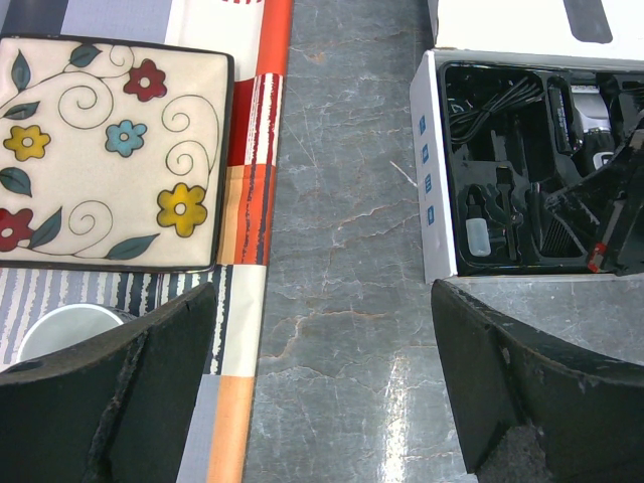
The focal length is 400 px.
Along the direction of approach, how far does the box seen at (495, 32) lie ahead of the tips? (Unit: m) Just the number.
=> 0.303
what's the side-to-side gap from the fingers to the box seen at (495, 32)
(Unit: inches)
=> right by 6.3
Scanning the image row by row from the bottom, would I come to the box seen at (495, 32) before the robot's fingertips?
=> no
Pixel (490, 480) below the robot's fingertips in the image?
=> yes
